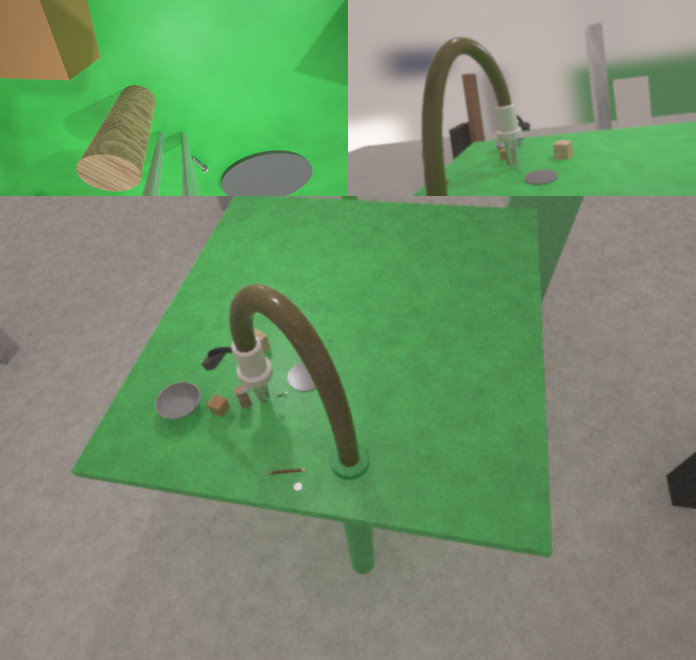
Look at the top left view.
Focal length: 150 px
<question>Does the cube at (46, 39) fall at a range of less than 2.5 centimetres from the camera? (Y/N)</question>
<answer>N.</answer>
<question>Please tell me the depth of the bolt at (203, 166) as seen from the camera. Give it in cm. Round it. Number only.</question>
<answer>16</answer>
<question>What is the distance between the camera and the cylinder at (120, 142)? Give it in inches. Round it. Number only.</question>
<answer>3</answer>
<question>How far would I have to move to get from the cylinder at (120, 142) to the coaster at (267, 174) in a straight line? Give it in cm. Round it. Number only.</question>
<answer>17</answer>
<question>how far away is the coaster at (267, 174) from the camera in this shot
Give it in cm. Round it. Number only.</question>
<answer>17</answer>
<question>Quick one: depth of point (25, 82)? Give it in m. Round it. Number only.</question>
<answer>0.11</answer>
